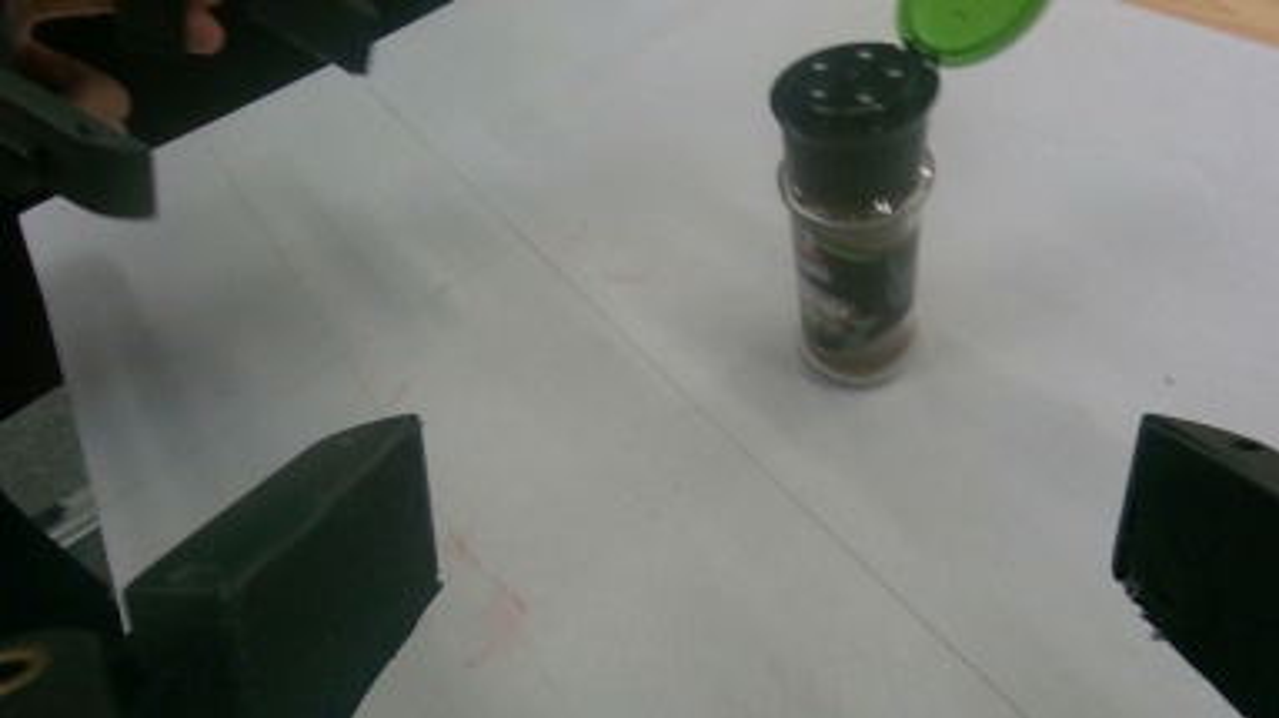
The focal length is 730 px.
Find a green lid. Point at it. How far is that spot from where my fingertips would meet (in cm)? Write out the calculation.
Where the fingertips would meet: pixel (764, 442), depth ≈ 11.2 cm
Green lid: pixel (970, 38), depth ≈ 17.5 cm
Ahead = object depth − fingertip depth = 17.5 − 11.2 = 6.3 cm
Right of the fingertips ≈ 5.5 cm
Down from the fingertips ≈ -9.4 cm
Straight-line distance = √(ahead² + right² + down²) = √(6.3² + 5.5² + (-9.4)²) = 12.6 cm
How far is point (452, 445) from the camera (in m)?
0.27
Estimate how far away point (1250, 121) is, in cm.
29.3
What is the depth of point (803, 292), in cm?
23.0
